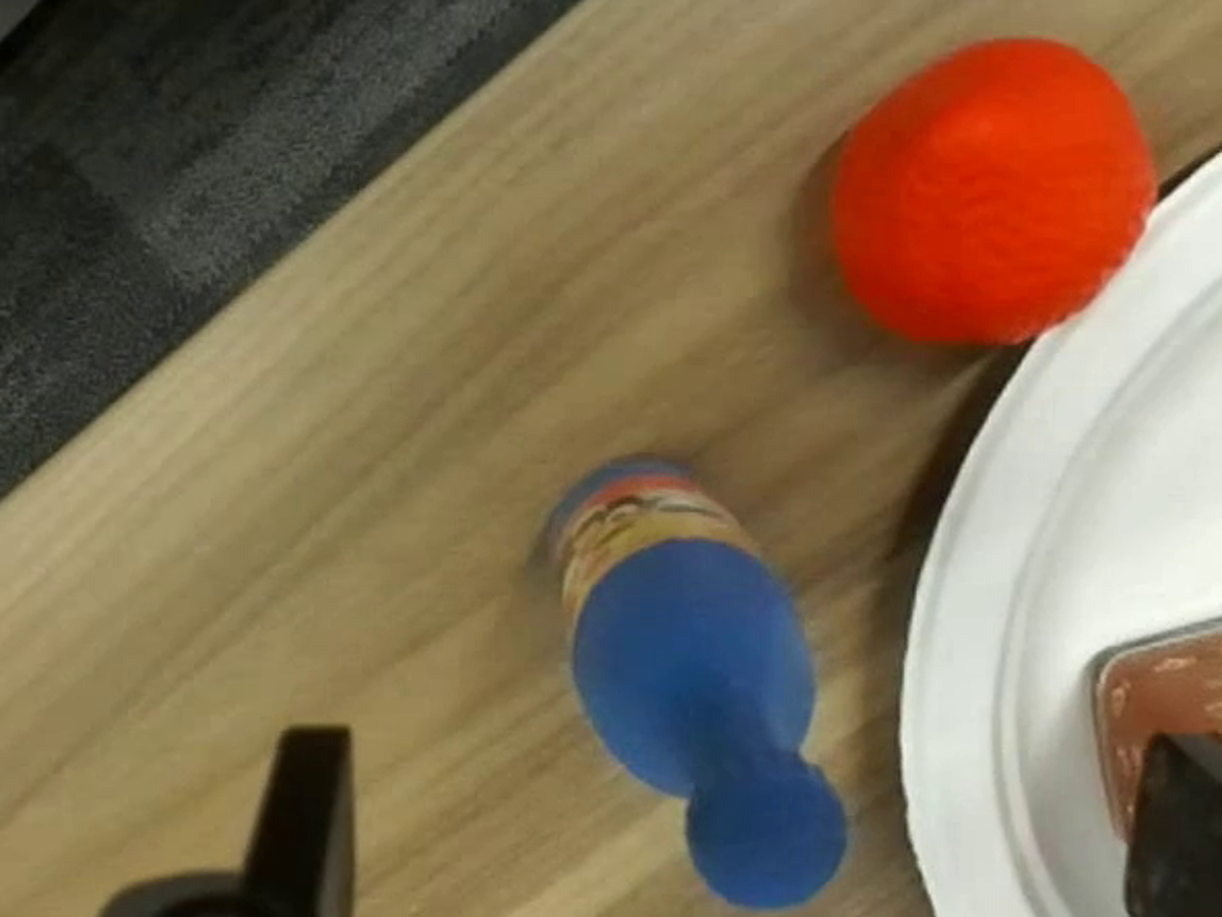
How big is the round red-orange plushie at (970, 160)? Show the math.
Actual size ≈ 4.1 cm
Edges: (921, 70), (1057, 320)
Size in pixels = √((1057 - 921)² + (320 - 70)²) = 285 px
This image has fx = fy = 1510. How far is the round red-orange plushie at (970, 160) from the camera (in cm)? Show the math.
Distance = focal length · actual size / size in pixels = 1510 · 4.1 / 285 = 21.7 cm
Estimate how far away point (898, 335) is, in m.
0.257
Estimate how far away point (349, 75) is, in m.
1.332
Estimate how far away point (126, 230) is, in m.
1.377
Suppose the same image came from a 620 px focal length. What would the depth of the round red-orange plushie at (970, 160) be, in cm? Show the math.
Distance = focal length · actual size / size in pixels = 620 · 4.1 / 285 = 8.9 cm
